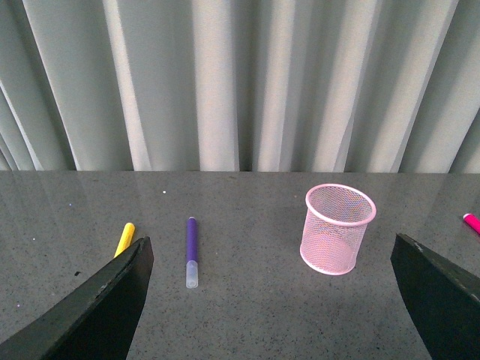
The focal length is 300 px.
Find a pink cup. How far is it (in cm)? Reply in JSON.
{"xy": [336, 229], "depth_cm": 36.5}
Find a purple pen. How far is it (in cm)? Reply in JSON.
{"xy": [190, 250], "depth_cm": 43.6}
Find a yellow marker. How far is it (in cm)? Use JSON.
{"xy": [124, 238], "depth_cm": 45.1}
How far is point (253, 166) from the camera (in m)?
0.69
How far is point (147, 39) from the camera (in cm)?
51.7
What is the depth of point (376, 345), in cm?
32.4
